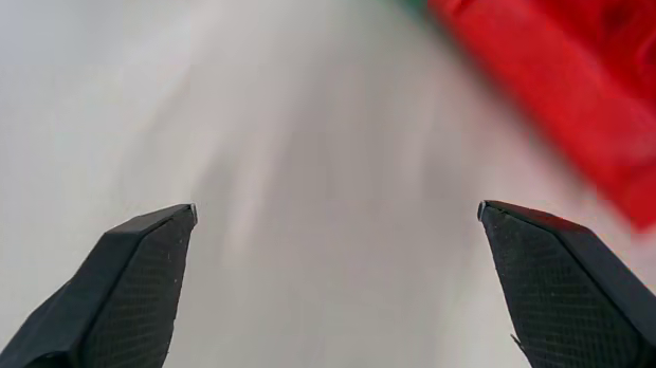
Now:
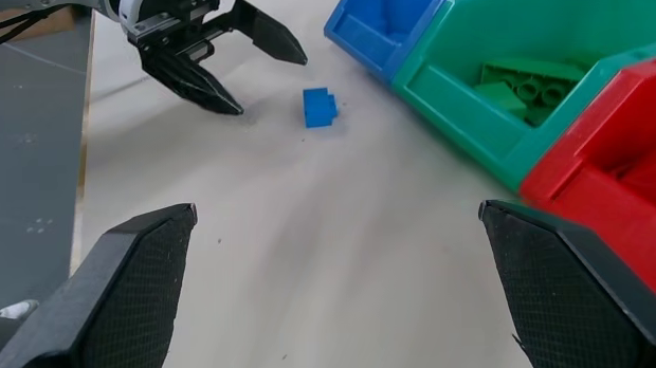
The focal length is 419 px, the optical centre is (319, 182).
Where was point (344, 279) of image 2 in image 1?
[231, 99]
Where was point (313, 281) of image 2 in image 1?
[197, 100]
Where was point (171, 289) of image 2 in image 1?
on the gripper
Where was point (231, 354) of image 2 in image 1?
[100, 171]
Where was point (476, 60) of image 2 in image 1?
out of view
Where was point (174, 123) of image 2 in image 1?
out of view
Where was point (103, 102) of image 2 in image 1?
out of view
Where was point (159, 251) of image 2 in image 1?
on the gripper
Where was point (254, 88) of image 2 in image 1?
out of view
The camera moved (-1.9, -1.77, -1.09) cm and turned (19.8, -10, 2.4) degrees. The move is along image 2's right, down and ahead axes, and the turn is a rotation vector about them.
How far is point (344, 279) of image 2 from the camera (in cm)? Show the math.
Match in image 1: (231, 99)
Lens distortion: small
Without the rotation = (231, 99) rotated by (-19.8, 10, -2.4) degrees = (306, 248)
Disparity in x = 306 - 344 = -38 px
Pixels from centre = 306 - 319 = -13 px
Depth = (focal length · move right - pixels from centre · move ahead) / disparity = (419 · (-1.9) - (-13) · (-1.09)) / (-38) = (-796.1 - 14.17) / (-38) = -810.27 / (-38) = 21.3 cm
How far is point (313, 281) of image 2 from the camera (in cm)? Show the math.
Match in image 1: (197, 100)
Lens distortion: small
Without the rotation = (197, 100) rotated by (-19.8, 10, -2.4) degrees = (274, 250)
Disparity in x = 274 - 313 = -39 px
Pixels from centre = 274 - 319 = -45 px
Depth = (focal length · move right - pixels from centre · move ahead) / disparity = (419 · (-1.9) - (-45) · (-1.09)) / (-39) = (-796.1 - 49.05) / (-39) = -845.15 / (-39) = 21.7 cm
